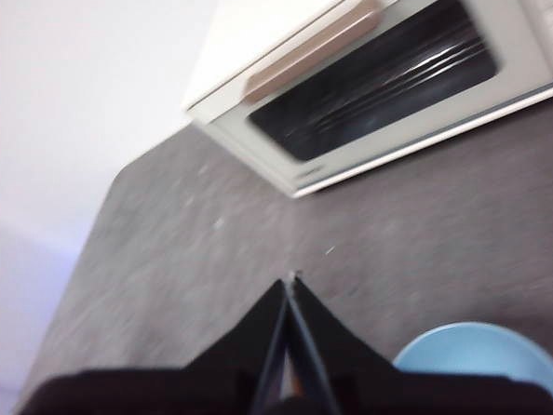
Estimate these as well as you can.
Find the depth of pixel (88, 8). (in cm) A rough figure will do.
78 cm
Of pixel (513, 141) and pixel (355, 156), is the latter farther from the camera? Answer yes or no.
yes
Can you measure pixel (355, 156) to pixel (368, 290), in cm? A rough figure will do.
14 cm
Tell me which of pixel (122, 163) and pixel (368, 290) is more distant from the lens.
pixel (122, 163)
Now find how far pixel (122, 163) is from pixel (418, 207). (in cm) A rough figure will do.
88 cm
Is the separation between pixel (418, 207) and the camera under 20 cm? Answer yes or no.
no
